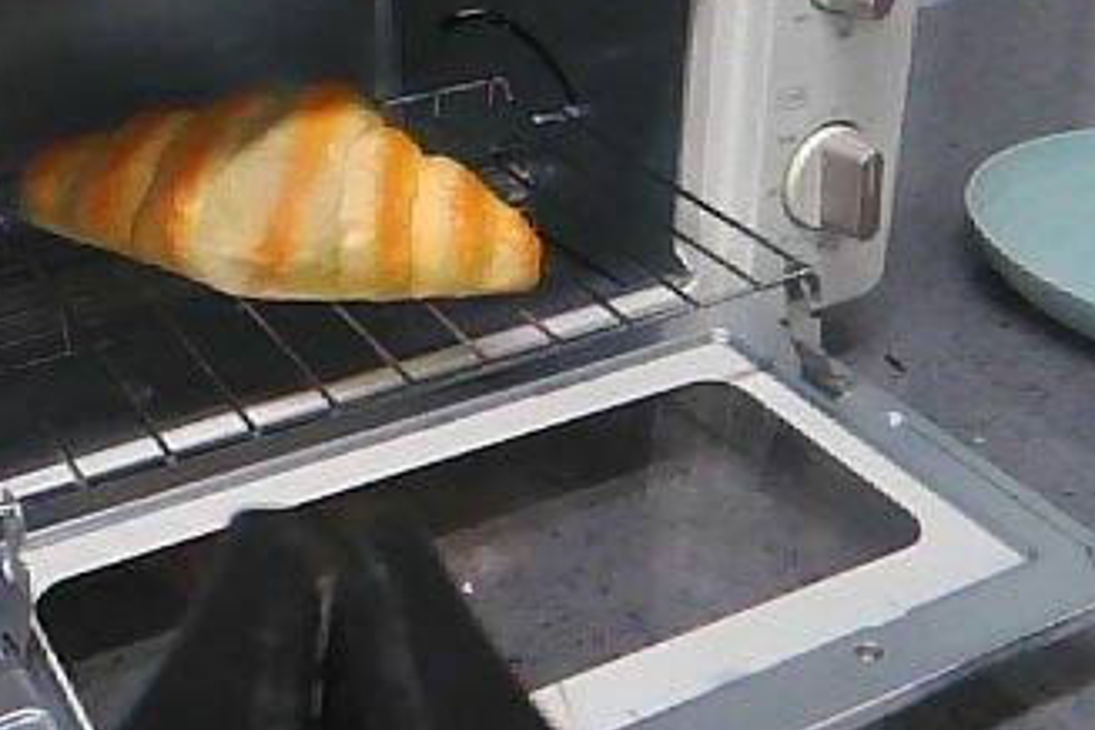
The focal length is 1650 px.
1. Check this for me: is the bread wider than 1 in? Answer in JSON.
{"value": true}
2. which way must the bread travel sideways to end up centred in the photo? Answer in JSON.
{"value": "right"}
